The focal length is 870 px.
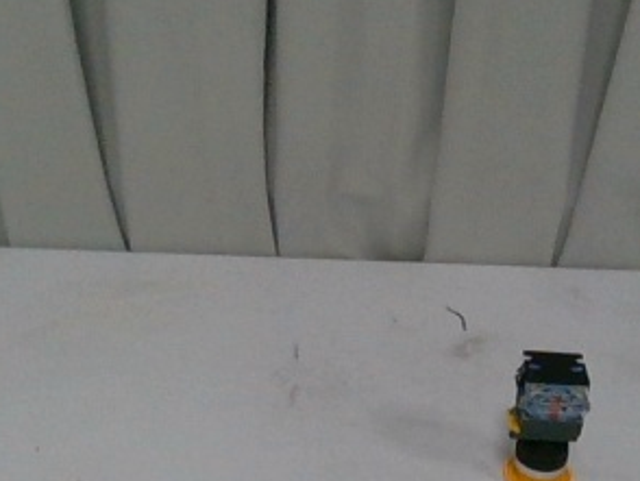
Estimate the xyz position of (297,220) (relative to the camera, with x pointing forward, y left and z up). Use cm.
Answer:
(69.6, 1.8, 1.4)

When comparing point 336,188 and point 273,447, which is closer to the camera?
point 273,447

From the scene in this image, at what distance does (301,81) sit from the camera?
0.628m

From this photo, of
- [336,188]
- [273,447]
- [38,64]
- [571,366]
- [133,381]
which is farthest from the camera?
[336,188]

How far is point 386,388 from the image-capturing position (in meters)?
0.555

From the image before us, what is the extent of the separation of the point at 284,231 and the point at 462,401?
226mm

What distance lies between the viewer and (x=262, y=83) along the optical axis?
629 mm

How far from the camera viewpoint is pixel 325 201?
684 mm

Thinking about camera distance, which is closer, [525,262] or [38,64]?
[38,64]

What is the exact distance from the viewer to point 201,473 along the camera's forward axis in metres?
0.481

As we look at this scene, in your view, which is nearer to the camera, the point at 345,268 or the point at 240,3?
the point at 240,3

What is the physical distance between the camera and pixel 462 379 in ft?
1.849

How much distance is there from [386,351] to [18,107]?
316mm

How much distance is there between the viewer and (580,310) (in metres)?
0.648

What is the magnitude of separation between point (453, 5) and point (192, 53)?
181mm

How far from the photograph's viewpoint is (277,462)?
1.603 ft

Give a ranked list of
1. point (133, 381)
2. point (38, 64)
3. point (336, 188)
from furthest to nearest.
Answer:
point (336, 188) > point (38, 64) > point (133, 381)

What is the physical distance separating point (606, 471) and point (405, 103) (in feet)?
0.964

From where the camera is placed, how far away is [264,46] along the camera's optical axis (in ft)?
2.019

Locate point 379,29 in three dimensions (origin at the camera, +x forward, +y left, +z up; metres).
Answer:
(0.605, -0.041, 0.143)

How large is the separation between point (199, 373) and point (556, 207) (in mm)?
303

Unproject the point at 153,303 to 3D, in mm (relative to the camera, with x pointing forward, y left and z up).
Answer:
(648, 123, -48)

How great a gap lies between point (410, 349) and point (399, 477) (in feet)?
0.434
